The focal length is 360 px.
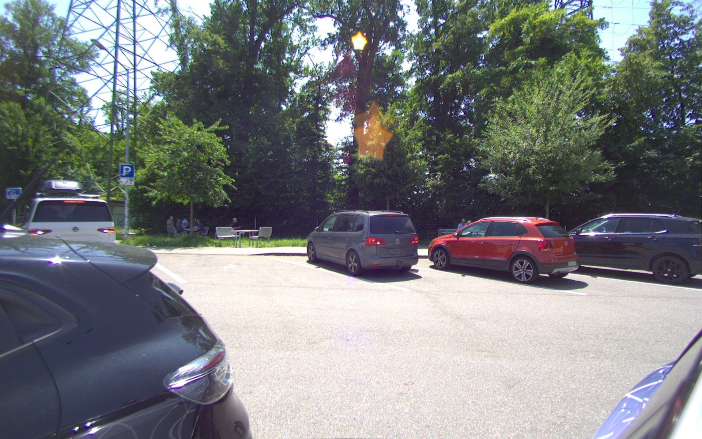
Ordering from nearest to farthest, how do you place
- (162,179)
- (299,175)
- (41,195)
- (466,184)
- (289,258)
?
(41,195) → (289,258) → (162,179) → (466,184) → (299,175)

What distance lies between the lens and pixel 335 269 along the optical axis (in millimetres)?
10066

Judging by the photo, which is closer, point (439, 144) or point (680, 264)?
point (680, 264)

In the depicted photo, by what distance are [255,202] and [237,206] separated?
172cm

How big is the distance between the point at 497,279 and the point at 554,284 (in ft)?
3.83

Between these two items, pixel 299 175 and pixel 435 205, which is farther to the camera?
pixel 299 175

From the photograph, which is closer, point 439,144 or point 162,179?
point 162,179

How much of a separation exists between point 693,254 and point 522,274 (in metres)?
3.73

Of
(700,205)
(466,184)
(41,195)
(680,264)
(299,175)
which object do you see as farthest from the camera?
(299,175)

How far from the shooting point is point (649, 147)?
20.3m

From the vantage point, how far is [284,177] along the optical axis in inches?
1049

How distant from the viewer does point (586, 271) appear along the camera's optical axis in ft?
32.4

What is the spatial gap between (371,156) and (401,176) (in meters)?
1.88

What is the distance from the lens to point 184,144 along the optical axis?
58.9 ft

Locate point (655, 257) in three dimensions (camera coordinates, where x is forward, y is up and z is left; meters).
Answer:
(8.77, -0.98, -7.46)

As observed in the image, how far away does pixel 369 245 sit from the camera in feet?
28.4

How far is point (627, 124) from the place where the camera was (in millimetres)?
24197

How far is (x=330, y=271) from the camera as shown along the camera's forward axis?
31.2 feet

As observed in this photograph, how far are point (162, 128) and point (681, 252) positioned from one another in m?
19.7

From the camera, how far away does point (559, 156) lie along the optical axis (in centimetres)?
1599

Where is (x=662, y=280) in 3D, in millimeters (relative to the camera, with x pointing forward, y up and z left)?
(8587, -1473, -7487)

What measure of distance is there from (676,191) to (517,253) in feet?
57.5

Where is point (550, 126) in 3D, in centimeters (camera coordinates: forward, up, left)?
(1682, 397, -948)
